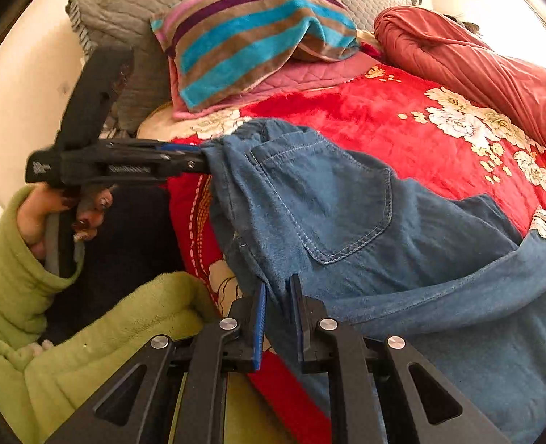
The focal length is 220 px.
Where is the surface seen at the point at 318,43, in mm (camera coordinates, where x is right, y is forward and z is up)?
(111, 415, 451)

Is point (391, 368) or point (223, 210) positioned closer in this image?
point (391, 368)

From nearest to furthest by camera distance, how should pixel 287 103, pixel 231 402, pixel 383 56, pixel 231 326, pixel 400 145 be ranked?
pixel 231 326 → pixel 231 402 → pixel 400 145 → pixel 287 103 → pixel 383 56

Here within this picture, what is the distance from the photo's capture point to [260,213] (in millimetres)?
134

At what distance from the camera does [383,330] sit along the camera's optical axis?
10.4 centimetres

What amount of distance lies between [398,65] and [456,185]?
631mm

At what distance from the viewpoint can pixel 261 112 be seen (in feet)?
1.269

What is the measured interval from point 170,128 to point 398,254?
0.462 m

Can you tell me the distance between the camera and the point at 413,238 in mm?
123

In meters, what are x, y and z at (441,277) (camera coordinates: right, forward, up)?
(0.109, 0.110, -0.036)

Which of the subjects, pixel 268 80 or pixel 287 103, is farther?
pixel 268 80

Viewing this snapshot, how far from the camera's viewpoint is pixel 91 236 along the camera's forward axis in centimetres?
15.6

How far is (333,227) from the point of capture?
0.482 ft

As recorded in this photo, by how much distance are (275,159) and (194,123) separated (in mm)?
321

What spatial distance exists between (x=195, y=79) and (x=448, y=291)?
555mm

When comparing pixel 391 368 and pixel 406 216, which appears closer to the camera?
pixel 391 368

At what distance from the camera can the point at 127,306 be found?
0.398ft

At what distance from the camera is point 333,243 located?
140 millimetres

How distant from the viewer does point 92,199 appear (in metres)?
0.142

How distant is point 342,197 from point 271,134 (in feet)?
0.285

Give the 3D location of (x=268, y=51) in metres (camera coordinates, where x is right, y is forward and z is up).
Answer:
(-0.012, 0.385, 0.377)

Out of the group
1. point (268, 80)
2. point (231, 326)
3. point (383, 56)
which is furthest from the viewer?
point (383, 56)

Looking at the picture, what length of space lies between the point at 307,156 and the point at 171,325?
165 millimetres
